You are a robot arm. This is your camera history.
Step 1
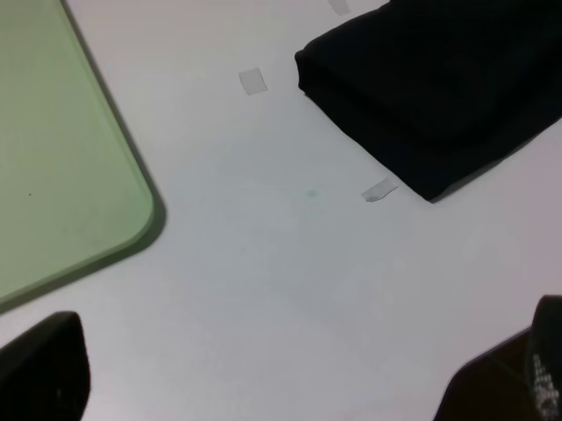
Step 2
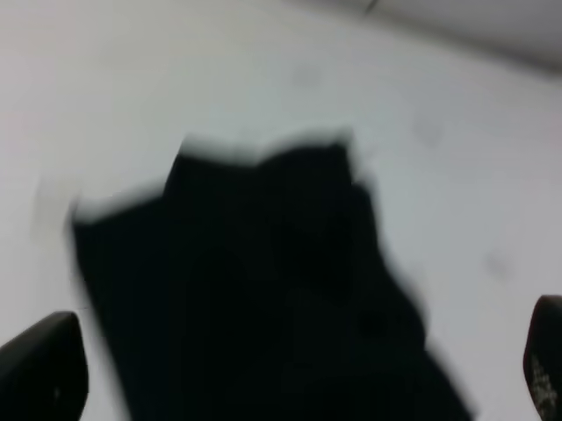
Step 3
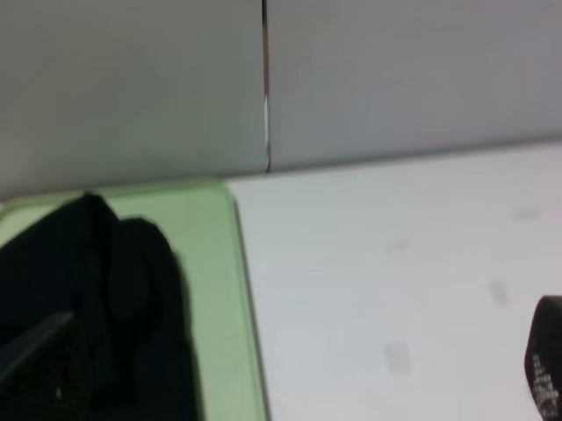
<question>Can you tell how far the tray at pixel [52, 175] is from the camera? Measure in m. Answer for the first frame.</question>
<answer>0.423</answer>
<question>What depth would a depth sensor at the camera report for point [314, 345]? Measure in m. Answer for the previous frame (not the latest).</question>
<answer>0.282</answer>
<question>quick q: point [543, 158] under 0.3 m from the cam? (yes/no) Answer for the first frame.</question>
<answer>no</answer>
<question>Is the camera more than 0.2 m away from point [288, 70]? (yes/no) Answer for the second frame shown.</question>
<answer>yes</answer>
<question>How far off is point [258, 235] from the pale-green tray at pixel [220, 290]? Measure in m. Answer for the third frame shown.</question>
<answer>0.080</answer>
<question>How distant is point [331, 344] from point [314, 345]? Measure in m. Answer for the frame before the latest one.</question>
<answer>0.011</answer>
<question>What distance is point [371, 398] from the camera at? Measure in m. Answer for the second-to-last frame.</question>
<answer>0.280</answer>
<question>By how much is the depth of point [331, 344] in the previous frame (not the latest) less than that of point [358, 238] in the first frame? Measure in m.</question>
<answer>0.108</answer>
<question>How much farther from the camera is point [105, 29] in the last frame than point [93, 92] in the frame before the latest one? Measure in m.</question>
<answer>0.132</answer>
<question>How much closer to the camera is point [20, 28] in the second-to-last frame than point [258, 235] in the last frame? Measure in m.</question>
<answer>0.214</answer>
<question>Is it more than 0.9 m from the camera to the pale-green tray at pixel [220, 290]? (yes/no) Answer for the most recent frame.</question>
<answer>no</answer>
